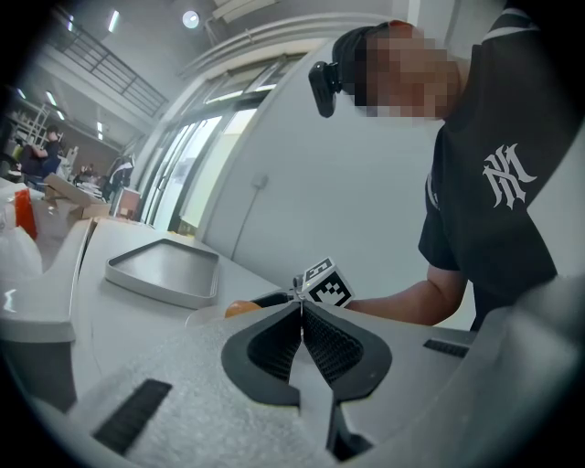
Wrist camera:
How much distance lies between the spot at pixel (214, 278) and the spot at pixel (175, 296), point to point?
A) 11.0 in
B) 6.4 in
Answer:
B)
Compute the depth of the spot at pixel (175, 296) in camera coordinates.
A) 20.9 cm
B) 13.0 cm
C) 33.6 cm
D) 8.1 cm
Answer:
A)
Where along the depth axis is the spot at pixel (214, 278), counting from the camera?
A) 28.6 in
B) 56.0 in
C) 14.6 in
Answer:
C)
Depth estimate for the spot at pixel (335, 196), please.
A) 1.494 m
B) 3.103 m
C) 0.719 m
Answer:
C)
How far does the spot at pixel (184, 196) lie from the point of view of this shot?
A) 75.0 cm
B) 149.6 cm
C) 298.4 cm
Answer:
B)
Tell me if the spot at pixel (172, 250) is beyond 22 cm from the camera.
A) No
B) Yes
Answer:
B)
